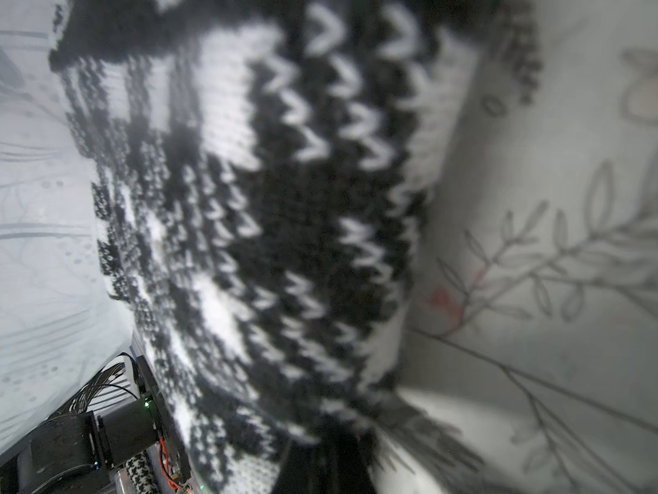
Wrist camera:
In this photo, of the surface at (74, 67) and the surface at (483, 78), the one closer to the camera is the surface at (483, 78).
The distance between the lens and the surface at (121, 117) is 3.4 inches.
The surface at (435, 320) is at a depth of 2.9 inches.
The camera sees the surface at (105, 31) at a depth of 3.2 inches.
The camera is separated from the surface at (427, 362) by 3.0 inches.
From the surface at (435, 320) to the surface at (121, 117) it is 4.4 inches.
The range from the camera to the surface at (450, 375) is 2.8 inches.
